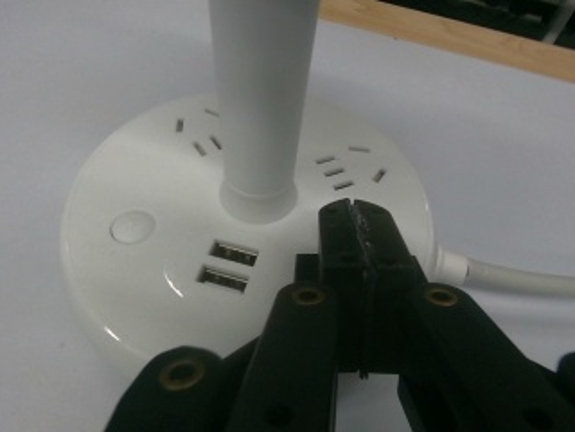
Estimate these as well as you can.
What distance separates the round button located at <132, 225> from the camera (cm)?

11.6

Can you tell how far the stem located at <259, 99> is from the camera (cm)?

8.8

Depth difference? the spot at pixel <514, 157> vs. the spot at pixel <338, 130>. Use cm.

4.5

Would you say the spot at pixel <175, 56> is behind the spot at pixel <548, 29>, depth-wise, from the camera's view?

No

